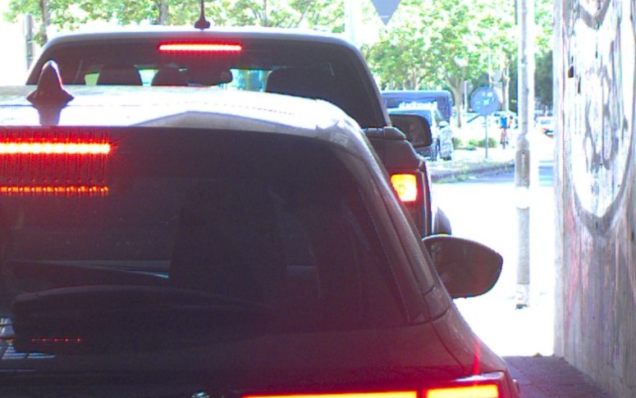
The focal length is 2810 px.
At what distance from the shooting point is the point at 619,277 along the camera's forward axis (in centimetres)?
1429

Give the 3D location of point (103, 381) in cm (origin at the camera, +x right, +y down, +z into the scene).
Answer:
(-33, 28, 432)

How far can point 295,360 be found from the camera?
4.47 m

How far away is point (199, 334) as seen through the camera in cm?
444

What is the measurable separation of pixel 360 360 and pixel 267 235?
1.19 ft

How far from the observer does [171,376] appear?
435cm

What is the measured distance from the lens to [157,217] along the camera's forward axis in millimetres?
4791

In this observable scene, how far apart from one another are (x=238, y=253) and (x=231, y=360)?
33 centimetres

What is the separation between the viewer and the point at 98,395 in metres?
4.29

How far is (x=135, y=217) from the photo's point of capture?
15.8ft

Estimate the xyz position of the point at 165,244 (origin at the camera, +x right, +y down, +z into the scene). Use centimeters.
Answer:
(-25, 7, 456)

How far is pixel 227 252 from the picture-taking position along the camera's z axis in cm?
450

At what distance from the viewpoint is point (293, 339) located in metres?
4.48

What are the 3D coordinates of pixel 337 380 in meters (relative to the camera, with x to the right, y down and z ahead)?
(0.03, 0.28, 4.44)
